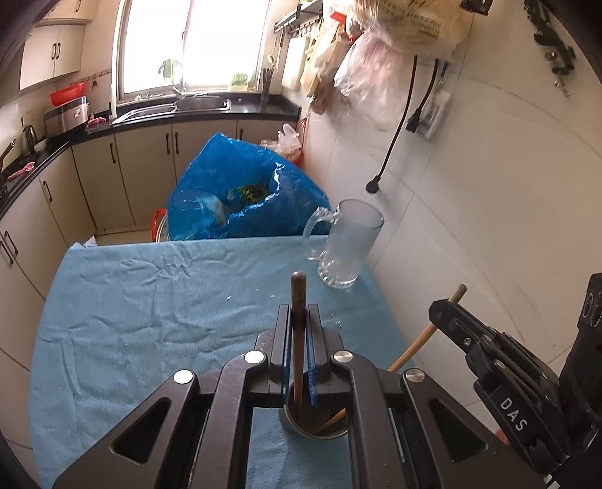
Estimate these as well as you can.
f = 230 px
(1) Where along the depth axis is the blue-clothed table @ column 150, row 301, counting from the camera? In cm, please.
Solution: About 32.9 cm.
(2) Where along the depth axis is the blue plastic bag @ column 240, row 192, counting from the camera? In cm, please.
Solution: About 70.3 cm.
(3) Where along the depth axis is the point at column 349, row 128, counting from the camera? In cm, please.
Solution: About 68.5 cm.
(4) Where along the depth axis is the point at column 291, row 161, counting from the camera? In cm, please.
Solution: About 110.3 cm.
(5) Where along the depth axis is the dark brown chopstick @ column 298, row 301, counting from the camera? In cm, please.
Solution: About 10.9 cm.
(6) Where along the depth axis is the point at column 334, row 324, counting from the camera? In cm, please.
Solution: About 37.3 cm.
